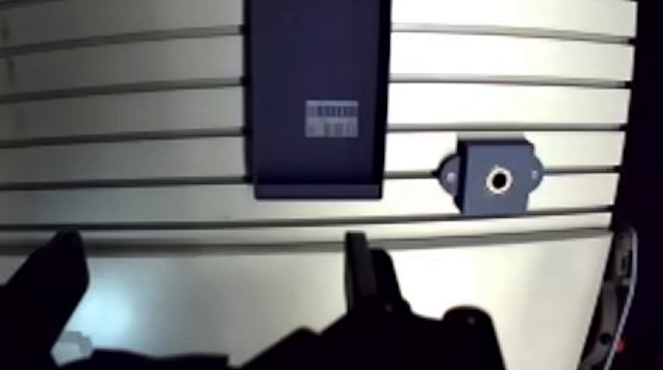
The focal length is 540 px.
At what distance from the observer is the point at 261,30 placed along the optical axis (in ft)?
1.59

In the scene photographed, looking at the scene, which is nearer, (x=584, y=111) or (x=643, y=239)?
(x=584, y=111)

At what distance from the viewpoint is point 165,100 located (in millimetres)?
507

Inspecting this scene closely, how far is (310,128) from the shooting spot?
52.1cm

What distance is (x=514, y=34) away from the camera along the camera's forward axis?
0.51 meters

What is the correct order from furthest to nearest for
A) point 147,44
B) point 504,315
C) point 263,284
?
point 504,315, point 263,284, point 147,44

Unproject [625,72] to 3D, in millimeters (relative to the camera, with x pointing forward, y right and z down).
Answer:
(529, 330, -125)

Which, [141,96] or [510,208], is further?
[510,208]

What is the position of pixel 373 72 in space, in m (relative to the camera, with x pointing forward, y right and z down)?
(0.506, 0.040, -0.107)

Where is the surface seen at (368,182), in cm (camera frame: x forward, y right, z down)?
(53.4, 3.6, -0.3)

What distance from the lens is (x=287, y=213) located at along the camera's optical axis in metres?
0.56

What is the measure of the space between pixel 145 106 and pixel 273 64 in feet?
0.44

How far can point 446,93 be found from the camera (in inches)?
20.70

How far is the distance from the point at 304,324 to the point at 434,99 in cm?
28.4

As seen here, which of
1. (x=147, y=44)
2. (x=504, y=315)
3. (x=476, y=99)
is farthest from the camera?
(x=504, y=315)

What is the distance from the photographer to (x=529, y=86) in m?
0.53

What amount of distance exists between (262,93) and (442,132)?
0.606 ft

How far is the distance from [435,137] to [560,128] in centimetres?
14.7

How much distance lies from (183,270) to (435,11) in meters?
0.37

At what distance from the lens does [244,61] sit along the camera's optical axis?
1.639 ft

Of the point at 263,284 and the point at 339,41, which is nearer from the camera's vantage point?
the point at 339,41

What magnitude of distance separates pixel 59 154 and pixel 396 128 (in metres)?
0.35

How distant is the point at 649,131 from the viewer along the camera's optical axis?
1566 mm
